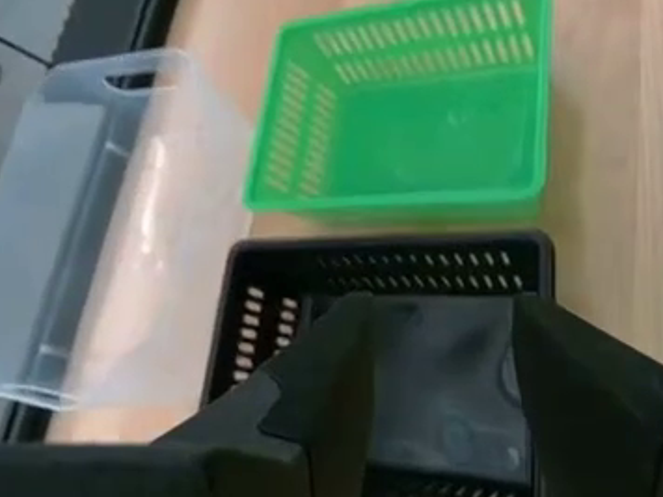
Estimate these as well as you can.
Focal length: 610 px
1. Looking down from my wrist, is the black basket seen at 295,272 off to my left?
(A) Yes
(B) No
(A) Yes
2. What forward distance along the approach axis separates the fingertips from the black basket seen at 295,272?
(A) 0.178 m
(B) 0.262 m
(A) 0.178 m
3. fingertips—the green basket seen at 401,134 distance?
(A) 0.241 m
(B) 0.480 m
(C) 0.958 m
(A) 0.241 m
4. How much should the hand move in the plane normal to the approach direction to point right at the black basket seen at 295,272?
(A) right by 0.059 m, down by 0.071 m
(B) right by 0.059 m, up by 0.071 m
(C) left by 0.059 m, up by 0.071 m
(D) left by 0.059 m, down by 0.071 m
(D) left by 0.059 m, down by 0.071 m
